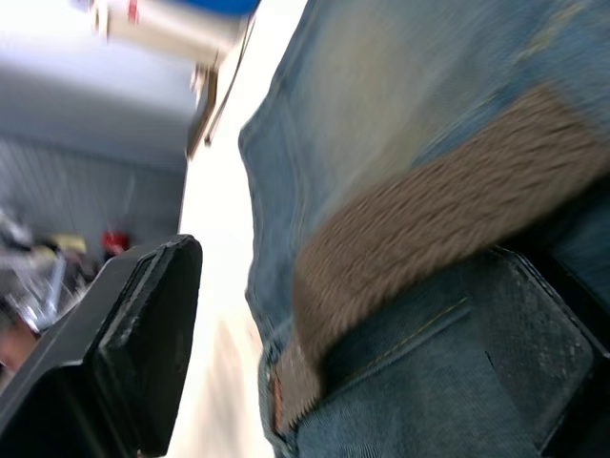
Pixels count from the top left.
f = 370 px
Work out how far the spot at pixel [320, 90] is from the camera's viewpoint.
about 28.0 cm
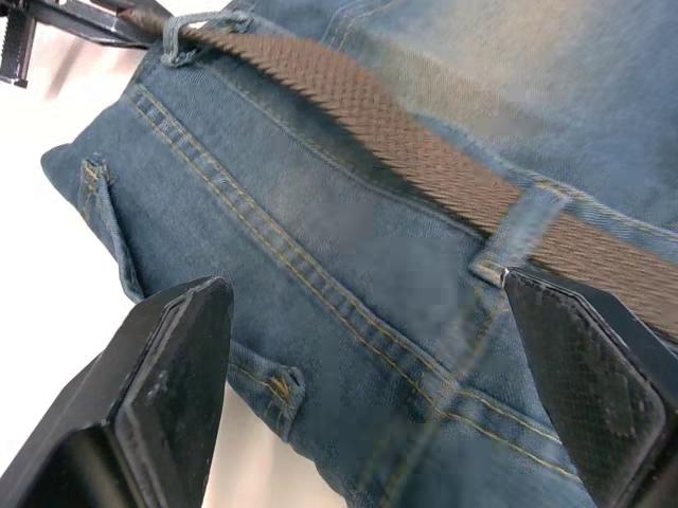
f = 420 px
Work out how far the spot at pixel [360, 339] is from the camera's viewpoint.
about 13.7 cm
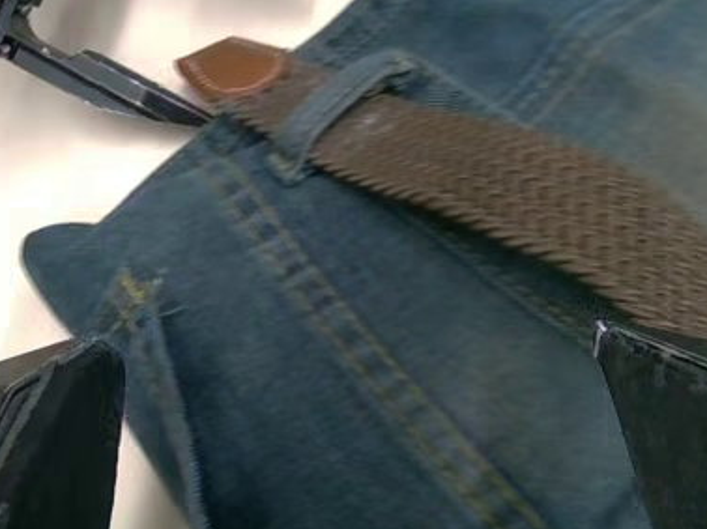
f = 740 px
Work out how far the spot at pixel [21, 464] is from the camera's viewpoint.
about 6.3 cm
